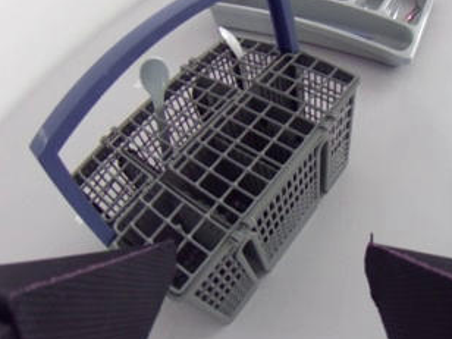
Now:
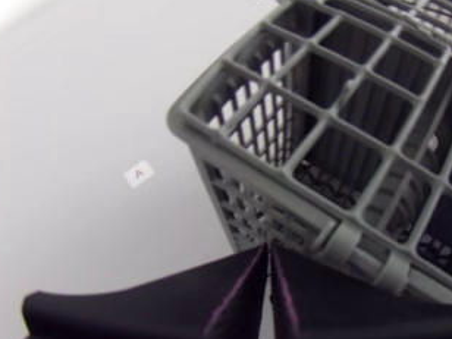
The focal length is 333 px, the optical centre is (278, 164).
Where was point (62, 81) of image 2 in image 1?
[33, 173]
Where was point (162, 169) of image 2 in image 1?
hidden
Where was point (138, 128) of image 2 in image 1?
hidden
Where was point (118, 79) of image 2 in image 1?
hidden
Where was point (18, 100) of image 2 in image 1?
[9, 190]
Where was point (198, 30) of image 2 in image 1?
[104, 121]
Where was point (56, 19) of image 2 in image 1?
[18, 128]
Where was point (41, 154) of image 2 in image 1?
[31, 219]
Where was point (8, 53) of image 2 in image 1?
out of view
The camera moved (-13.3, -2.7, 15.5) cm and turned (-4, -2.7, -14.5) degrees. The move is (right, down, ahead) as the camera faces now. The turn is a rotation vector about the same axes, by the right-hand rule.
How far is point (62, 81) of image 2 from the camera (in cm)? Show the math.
Match in image 1: (33, 173)
Lens distortion: too large to triangulate
Estimated depth: about 26.1 cm
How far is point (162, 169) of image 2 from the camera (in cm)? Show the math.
Match in image 1: hidden, so can't triangulate
Estimated depth: about 21.1 cm
